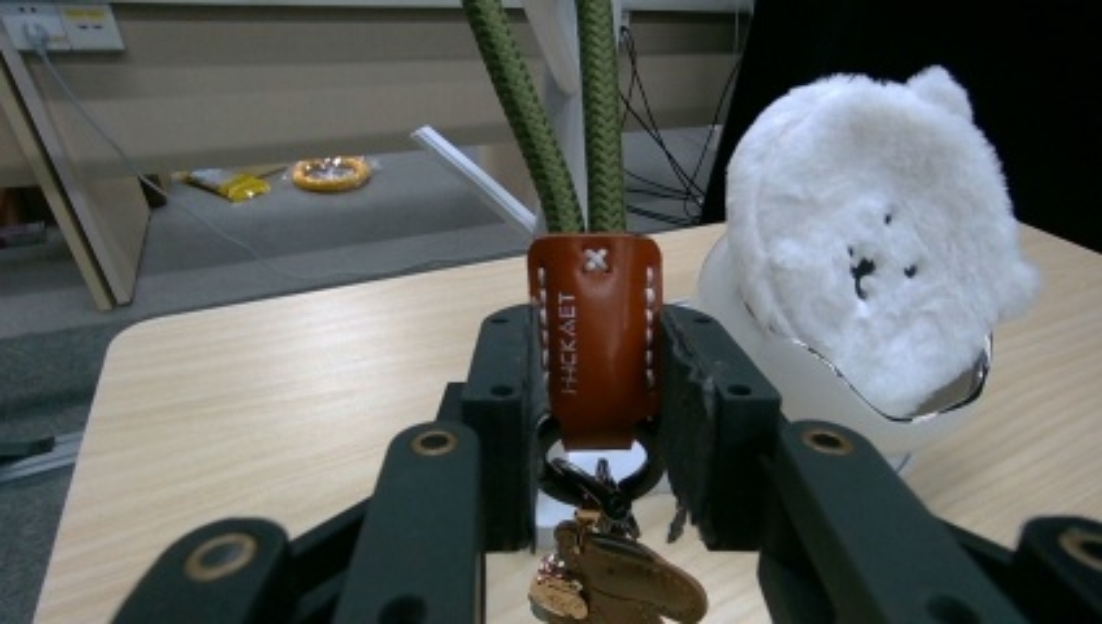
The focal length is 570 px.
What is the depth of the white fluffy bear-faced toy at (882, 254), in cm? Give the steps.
Physical size: about 14.4 cm
Edges: (800, 88), (947, 383)
Apparent size = sqrt((947 - 800)^2 + (383 - 88)^2) = 330 px
Distance = focal length * physical size / apparent size = 570 * 14.4 / 330 = 24.9 cm
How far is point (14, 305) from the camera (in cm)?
135.2
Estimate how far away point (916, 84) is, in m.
0.236
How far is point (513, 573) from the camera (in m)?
0.232
